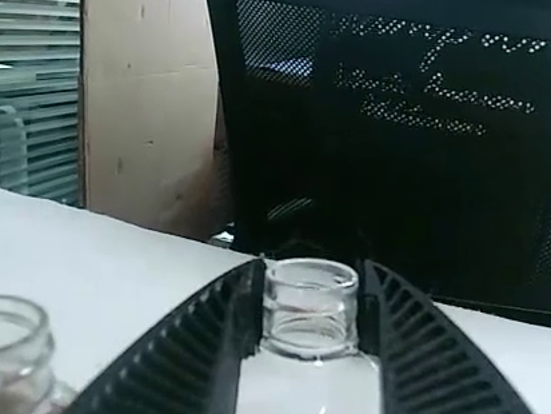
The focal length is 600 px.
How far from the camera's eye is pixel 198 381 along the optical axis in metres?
0.099

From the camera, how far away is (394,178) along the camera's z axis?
0.527 metres

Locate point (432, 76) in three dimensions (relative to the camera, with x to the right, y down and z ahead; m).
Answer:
(0.127, -0.105, 0.476)

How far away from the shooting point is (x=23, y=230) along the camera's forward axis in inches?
16.11

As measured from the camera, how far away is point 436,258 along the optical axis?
545mm

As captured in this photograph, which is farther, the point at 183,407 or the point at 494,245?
the point at 494,245

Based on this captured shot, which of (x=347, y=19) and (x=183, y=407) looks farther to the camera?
(x=347, y=19)

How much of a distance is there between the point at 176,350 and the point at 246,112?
0.449 meters

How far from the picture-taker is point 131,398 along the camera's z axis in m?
0.094

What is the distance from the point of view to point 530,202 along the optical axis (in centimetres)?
49.6

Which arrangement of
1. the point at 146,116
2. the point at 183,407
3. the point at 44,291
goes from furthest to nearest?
the point at 146,116
the point at 44,291
the point at 183,407

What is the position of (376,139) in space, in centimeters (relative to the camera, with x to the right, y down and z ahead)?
(8.8, -5.9, 51.7)

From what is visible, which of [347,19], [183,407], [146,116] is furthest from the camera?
[146,116]

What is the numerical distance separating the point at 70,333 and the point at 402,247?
32.8 centimetres

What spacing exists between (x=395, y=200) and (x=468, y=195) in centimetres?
6.4

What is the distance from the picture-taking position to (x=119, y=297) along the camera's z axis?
34.9cm

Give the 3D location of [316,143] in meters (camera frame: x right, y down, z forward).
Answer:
(0.037, -0.057, 0.538)

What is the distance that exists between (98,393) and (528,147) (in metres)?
0.454

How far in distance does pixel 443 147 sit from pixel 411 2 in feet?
0.401

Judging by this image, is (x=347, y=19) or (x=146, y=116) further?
(x=146, y=116)

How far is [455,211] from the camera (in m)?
0.521

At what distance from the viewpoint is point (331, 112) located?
20.45 inches

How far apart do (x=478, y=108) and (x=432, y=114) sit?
1.43 inches
